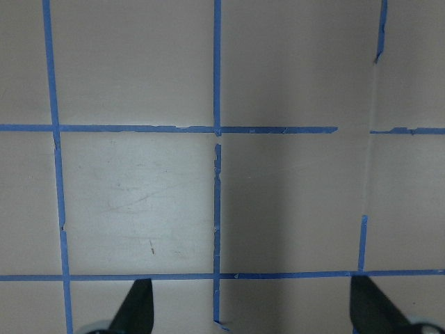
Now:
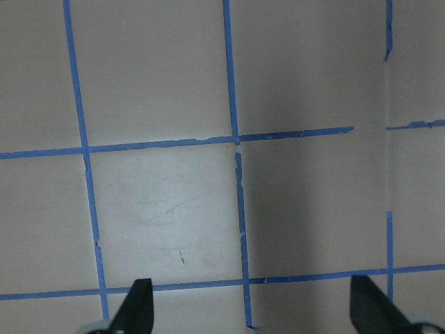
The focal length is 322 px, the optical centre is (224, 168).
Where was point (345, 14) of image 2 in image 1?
[339, 10]
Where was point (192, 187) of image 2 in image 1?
[168, 176]
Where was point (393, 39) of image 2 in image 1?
[384, 41]
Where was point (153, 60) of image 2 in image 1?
[135, 38]
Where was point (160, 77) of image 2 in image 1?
[142, 57]
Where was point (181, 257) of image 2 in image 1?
[152, 247]
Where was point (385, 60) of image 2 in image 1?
[375, 63]
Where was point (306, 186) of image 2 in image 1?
[285, 184]
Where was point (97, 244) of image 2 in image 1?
[63, 229]
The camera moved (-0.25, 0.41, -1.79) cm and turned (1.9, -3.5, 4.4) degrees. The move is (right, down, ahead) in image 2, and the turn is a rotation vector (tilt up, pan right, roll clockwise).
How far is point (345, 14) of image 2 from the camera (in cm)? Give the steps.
Same point in image 1: (339, 10)
Lens distortion: small
With the camera's turn undone = (339, 10) rotated by (-1.9, 3.5, -4.4) degrees = (347, 11)
Disparity in y = 11 - 14 = -3 px, too small to triangulate
Depth: about 48.5 cm
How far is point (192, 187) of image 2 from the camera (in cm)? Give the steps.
Same point in image 1: (168, 176)
Lens distortion: small
With the camera's turn undone = (168, 176) rotated by (-1.9, 3.5, -4.4) degrees = (189, 190)
Disparity in x = 189 - 192 = -3 px, too small to triangulate
Depth: about 52.0 cm
